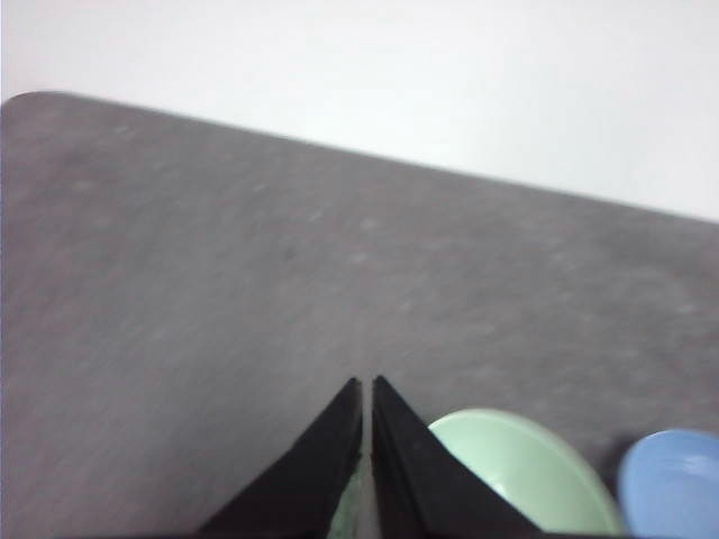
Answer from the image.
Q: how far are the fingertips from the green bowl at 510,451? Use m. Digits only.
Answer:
0.27
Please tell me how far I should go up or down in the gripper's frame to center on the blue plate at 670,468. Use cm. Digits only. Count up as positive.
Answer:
-22
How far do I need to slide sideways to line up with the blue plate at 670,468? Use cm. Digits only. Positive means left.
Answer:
-24
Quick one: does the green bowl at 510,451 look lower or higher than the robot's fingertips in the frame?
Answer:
lower
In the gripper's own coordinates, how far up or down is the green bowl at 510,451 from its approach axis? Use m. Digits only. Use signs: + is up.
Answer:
-0.17
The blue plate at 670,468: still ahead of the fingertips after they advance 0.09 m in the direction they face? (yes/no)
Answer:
yes
